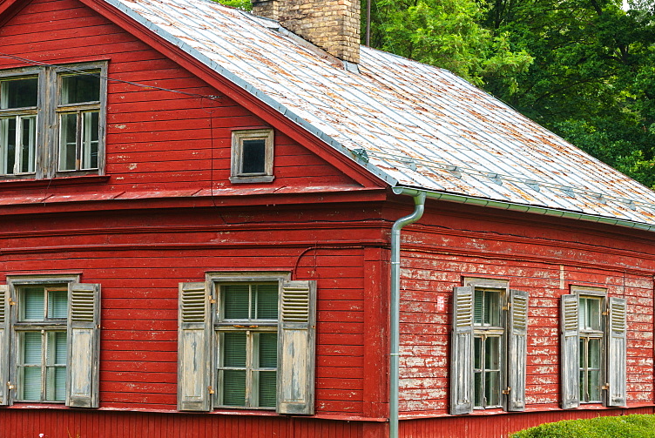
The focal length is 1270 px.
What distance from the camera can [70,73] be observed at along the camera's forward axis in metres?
17.5

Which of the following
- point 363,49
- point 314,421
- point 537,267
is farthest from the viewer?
point 363,49

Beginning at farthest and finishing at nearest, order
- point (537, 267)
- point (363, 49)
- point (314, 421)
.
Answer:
point (363, 49) → point (537, 267) → point (314, 421)

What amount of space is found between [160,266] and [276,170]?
2089 mm

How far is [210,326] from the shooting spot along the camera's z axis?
15.9 meters

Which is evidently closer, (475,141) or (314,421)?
(314,421)

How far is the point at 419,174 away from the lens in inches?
605

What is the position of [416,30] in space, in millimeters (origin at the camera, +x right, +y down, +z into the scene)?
(2357, -4989, 33592)

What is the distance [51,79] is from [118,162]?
165cm

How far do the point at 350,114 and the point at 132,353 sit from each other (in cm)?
423

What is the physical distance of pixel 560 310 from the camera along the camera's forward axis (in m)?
18.4

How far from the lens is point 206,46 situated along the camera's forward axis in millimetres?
16599

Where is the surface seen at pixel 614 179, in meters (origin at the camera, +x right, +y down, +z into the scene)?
(5.10, -0.70, 22.54)

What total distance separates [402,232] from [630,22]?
860 inches

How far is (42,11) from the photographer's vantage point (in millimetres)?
17787

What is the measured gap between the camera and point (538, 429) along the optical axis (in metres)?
15.5

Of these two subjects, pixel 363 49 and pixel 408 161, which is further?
pixel 363 49

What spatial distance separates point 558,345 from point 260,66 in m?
5.87

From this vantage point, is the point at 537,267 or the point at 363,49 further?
the point at 363,49

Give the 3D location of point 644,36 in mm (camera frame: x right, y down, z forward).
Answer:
(8721, -5026, 34806)

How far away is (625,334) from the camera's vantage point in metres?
19.9

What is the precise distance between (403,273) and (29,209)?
528 centimetres

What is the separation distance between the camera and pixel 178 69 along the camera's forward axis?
54.2ft
